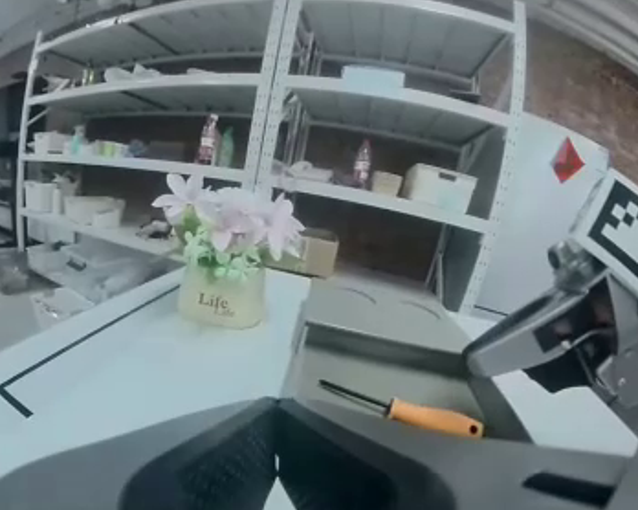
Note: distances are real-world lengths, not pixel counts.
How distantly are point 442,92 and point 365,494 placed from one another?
6.516 ft

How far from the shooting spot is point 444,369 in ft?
1.124

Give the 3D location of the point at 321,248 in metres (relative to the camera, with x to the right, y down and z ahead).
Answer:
(0.013, -0.027, 1.170)

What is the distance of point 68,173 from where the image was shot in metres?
1.576

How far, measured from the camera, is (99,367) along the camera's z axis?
0.204 metres

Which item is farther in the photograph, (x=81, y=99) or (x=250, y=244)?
(x=81, y=99)

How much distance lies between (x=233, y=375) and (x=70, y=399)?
158 mm

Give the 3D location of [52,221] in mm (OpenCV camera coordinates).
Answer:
(-1773, -257, 1341)

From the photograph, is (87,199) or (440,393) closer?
(440,393)

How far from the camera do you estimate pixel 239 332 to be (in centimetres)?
34.6

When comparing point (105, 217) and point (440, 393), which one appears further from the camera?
point (105, 217)

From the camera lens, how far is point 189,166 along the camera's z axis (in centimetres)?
117.1

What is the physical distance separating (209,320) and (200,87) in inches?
49.98

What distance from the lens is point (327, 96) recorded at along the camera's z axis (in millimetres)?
1127

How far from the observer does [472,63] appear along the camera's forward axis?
130.5 centimetres

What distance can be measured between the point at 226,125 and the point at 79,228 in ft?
3.927

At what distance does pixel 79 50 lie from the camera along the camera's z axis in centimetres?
131.1

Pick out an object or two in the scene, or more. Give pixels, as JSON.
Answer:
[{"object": "shelving", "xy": [373, 164]}]
